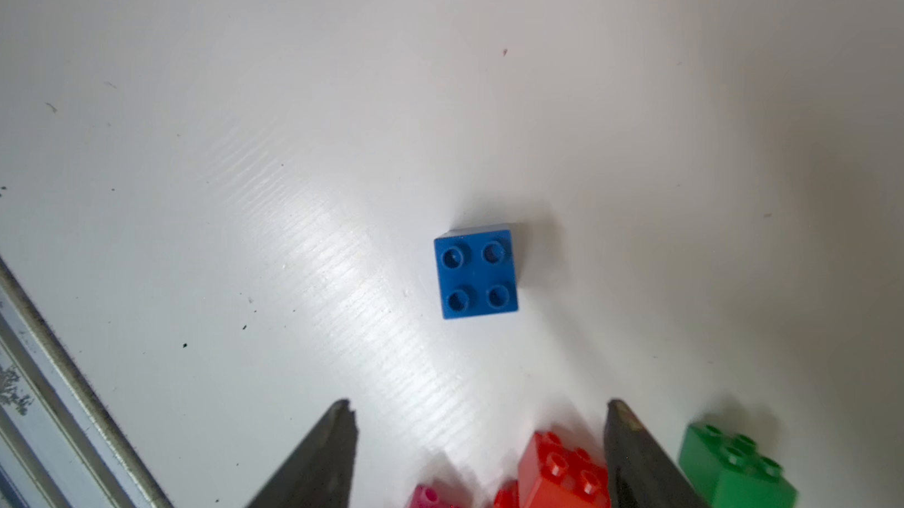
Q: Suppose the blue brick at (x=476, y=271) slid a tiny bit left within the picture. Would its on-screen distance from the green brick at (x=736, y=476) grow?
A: Yes.
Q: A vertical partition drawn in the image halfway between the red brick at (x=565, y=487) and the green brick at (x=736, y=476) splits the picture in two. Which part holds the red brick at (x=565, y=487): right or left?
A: Left.
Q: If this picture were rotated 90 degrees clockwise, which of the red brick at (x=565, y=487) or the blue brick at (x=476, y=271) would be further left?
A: The red brick.
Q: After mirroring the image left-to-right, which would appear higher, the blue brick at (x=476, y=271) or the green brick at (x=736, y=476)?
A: The blue brick.
